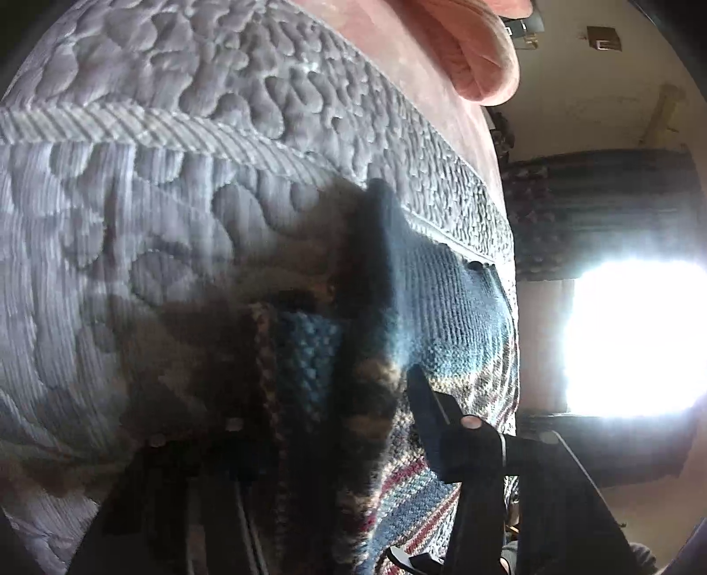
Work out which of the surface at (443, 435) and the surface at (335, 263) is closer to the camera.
The surface at (443, 435)
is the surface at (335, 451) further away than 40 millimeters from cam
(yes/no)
Yes
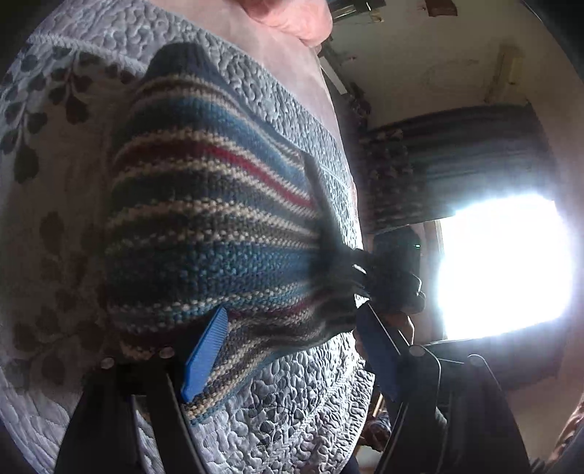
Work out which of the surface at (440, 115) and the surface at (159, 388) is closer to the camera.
The surface at (159, 388)
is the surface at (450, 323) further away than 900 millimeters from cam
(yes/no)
Yes
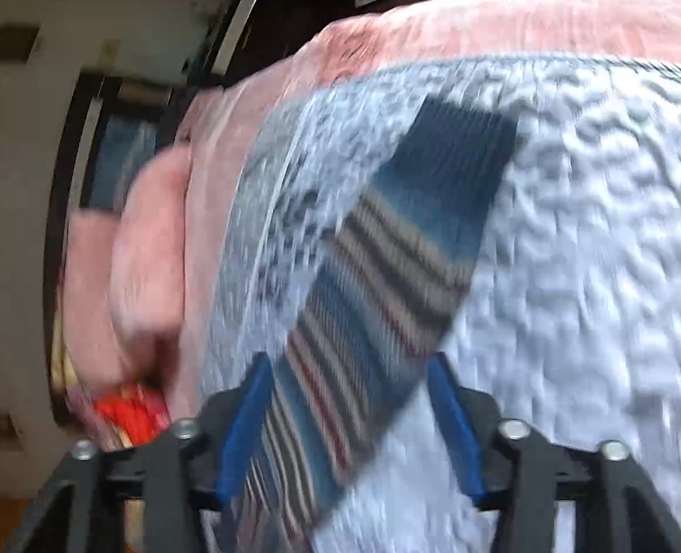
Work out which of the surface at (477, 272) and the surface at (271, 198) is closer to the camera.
The surface at (477, 272)
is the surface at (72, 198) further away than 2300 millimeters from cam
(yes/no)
No
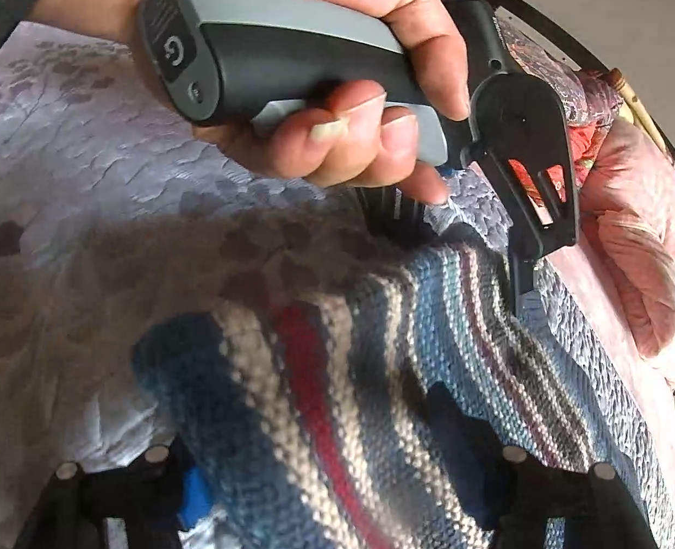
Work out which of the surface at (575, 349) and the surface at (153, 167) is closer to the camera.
The surface at (153, 167)
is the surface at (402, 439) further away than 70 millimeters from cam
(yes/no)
Yes
